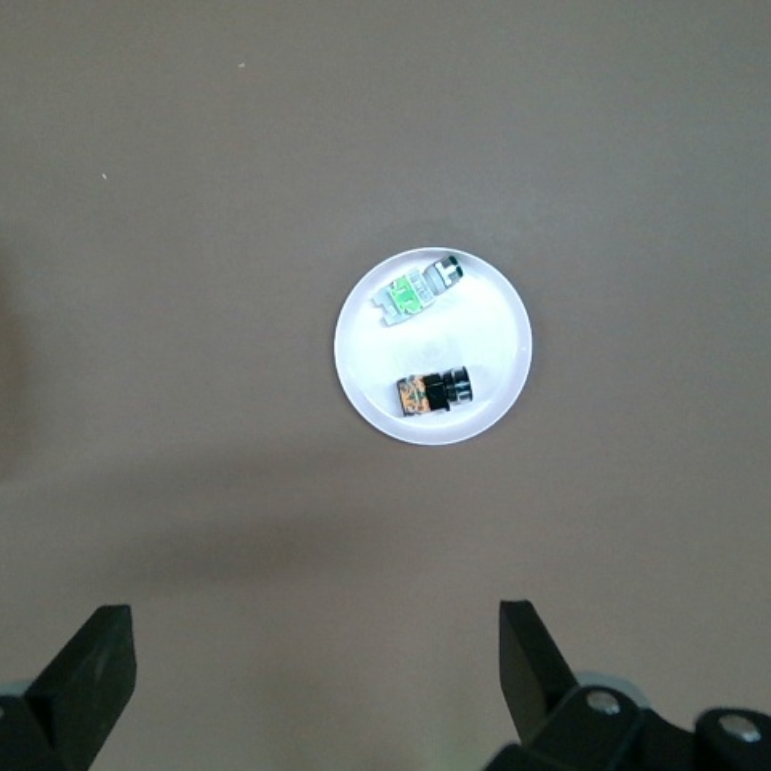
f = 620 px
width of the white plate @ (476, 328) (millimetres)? Roughly 184 mm.
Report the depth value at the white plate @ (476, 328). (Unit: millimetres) Roughly 591 mm.
